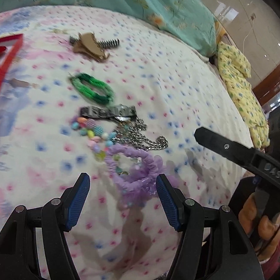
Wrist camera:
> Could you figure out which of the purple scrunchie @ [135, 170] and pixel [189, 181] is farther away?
pixel [189, 181]
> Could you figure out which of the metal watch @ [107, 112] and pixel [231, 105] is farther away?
pixel [231, 105]
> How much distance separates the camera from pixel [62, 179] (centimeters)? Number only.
12.5
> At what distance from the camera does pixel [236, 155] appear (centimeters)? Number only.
10.6
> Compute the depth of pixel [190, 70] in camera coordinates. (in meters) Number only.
0.371
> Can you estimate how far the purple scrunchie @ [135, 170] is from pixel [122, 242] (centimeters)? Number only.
8.9
